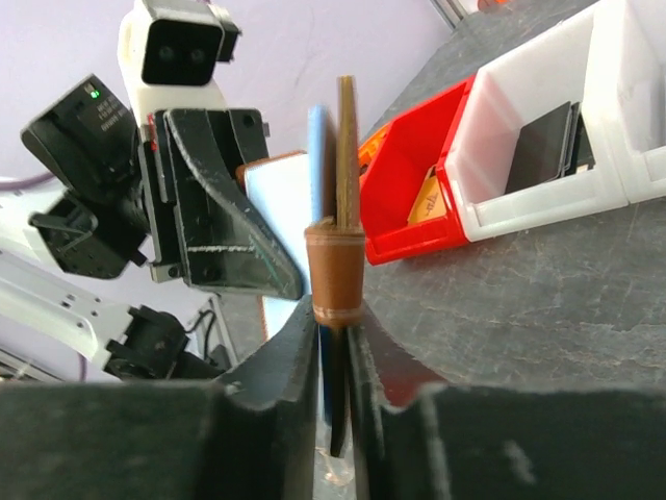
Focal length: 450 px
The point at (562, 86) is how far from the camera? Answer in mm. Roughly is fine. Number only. 409
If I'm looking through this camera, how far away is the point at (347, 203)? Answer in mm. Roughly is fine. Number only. 106
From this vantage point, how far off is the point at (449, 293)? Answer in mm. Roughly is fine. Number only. 392
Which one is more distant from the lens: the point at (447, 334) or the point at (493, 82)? point at (493, 82)
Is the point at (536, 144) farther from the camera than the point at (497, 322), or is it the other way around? point at (536, 144)
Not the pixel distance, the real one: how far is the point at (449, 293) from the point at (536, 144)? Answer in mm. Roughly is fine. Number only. 162
